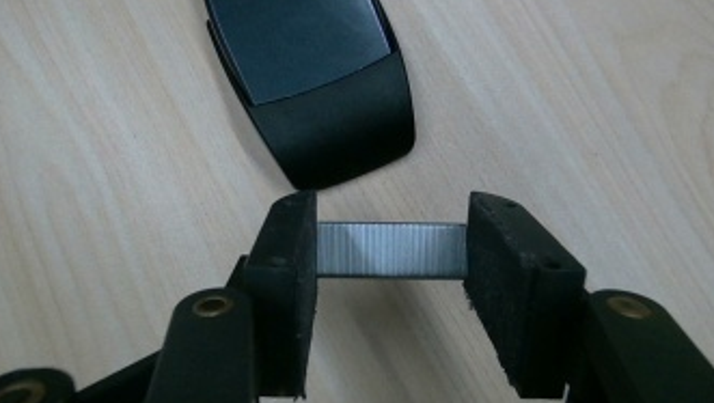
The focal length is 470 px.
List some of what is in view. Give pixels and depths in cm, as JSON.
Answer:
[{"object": "staple strip", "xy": [391, 251], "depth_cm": 9.9}]

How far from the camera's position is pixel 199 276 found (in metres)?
0.136

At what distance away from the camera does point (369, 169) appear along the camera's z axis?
139 mm

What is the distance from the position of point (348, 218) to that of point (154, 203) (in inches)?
2.29

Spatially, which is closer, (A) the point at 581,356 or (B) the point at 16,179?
(A) the point at 581,356

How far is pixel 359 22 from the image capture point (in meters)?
0.134

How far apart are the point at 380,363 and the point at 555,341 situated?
6.9 centimetres

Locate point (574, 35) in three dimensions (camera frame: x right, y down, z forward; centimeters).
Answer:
(7.0, -5.3, 15.0)

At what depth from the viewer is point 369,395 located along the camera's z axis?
5.16 inches

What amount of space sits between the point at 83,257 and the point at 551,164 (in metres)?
0.142

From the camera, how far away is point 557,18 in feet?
0.497

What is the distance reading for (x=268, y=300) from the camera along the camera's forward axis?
71mm

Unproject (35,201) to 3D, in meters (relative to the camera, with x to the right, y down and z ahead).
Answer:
(-0.097, 0.000, 0.139)

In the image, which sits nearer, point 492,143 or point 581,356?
point 581,356

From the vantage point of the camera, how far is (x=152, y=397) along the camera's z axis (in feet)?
0.169

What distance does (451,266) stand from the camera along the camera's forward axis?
9.9 cm

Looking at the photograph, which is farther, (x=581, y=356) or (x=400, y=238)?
(x=400, y=238)

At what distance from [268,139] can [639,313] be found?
97 mm
